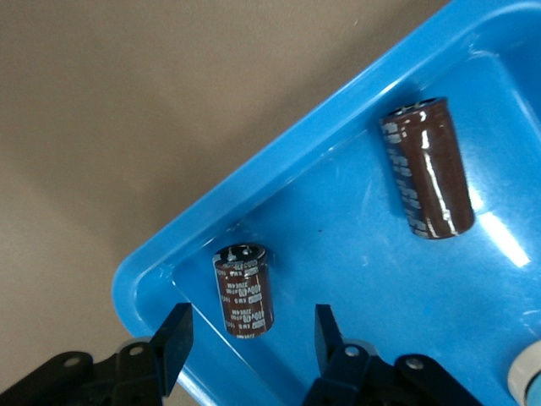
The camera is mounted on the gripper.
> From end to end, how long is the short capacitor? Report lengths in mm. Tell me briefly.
52 mm end to end.
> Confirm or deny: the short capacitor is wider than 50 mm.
No.
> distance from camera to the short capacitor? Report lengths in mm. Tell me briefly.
Roughly 173 mm.
